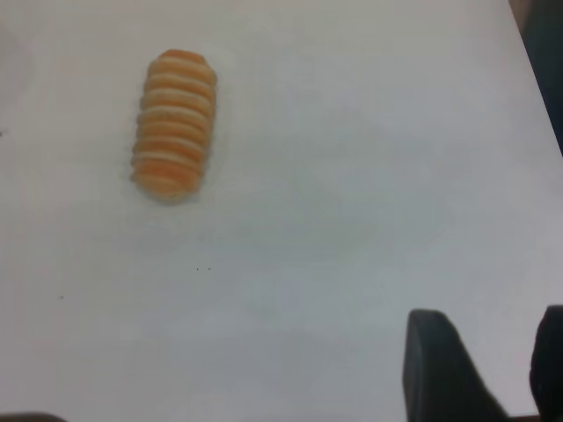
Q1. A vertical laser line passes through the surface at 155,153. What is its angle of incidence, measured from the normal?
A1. 11 deg

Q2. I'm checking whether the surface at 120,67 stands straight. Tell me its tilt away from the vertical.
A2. 90 deg

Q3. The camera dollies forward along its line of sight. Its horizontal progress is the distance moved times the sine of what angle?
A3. 26 deg

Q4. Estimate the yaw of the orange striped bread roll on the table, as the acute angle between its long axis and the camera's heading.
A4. 0 deg

